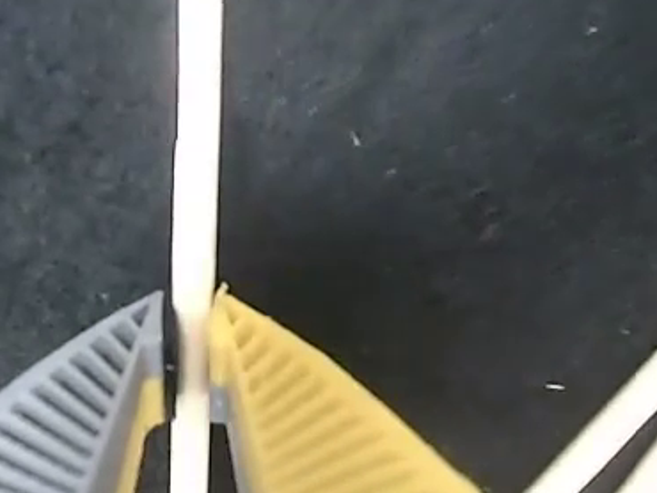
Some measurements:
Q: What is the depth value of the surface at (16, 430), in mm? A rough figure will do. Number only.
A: 93
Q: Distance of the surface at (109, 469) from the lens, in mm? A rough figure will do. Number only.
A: 94
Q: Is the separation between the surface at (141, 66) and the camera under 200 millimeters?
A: Yes
